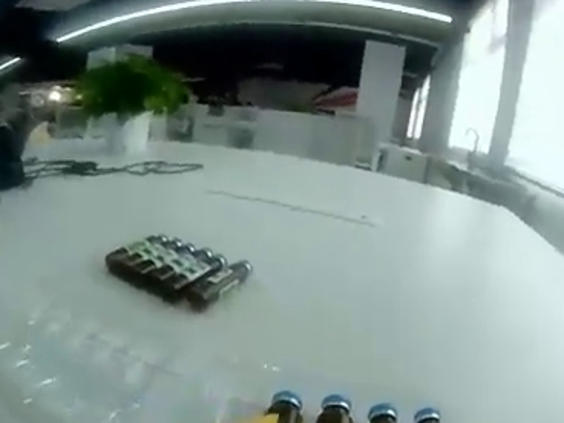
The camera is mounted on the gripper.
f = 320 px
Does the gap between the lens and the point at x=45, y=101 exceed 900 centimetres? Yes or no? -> no
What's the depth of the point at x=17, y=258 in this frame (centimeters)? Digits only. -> 25.6
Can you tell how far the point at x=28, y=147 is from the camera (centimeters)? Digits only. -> 108.7
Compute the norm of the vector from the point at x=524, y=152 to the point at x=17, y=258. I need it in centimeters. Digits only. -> 221.1
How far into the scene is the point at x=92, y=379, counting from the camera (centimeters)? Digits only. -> 14.3
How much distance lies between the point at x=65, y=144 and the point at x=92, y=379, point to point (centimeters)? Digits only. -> 133.1
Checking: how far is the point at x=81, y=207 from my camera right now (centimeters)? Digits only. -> 41.6
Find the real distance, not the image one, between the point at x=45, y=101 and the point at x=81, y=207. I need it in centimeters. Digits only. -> 567.9
